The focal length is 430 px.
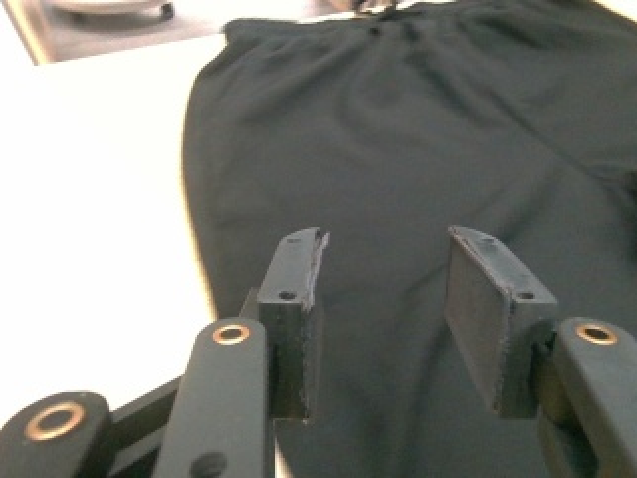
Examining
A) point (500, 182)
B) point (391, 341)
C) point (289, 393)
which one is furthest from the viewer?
point (500, 182)

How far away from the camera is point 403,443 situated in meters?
0.172

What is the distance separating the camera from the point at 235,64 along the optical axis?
1.119ft

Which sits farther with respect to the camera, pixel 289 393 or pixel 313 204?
pixel 313 204

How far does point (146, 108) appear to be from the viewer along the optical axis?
322 millimetres

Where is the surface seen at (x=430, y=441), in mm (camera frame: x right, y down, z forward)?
(46, 82, 173)

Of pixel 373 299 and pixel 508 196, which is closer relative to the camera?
pixel 373 299

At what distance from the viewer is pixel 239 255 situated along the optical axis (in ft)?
0.763

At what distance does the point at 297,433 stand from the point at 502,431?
0.085m

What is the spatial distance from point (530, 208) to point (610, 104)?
159 mm

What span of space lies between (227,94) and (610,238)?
0.896 feet

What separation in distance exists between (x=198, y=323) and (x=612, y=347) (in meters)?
0.178

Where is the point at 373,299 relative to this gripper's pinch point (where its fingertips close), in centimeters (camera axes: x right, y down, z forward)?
(1.2, 2.4, 10.4)

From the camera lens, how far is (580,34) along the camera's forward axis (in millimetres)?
394

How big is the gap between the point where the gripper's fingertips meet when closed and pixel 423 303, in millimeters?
111

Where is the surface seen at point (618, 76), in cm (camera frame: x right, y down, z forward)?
(26.4, -14.3, 36.4)

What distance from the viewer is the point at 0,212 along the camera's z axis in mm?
251

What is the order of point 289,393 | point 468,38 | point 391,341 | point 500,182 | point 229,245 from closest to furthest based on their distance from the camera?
point 289,393 < point 391,341 < point 229,245 < point 500,182 < point 468,38

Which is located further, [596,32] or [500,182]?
[596,32]

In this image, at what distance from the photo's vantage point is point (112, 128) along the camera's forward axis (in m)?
0.305

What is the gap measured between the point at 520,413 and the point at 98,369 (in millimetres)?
177

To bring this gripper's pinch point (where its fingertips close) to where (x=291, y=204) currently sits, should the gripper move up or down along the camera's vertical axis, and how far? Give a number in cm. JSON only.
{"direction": "up", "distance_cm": 2.7}

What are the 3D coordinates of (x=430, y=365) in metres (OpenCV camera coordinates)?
(0.051, 0.058, 0.194)

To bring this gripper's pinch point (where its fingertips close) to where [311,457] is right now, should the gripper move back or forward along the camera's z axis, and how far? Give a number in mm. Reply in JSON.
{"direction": "forward", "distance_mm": 56}

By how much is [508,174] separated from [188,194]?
0.206 metres

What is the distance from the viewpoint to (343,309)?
0.212 m

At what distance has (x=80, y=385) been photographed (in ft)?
0.610
